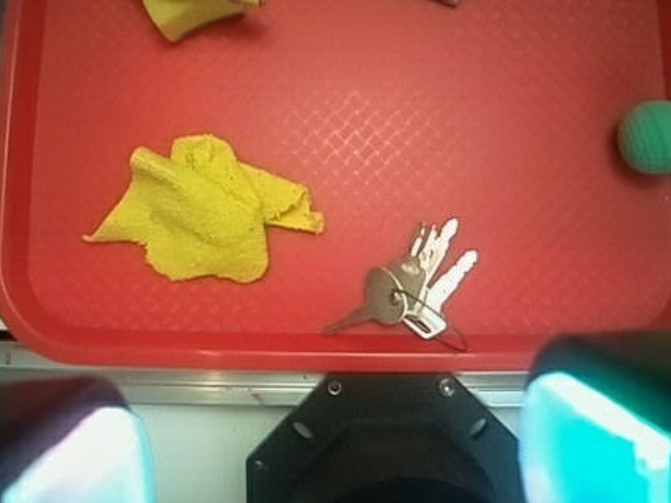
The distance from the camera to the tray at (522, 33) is 291 millimeters.
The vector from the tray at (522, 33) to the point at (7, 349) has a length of 347 millimeters.
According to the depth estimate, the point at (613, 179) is 289 millimeters from the camera.
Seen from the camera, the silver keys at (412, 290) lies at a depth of 283 millimeters.
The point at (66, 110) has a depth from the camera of 290 millimeters.
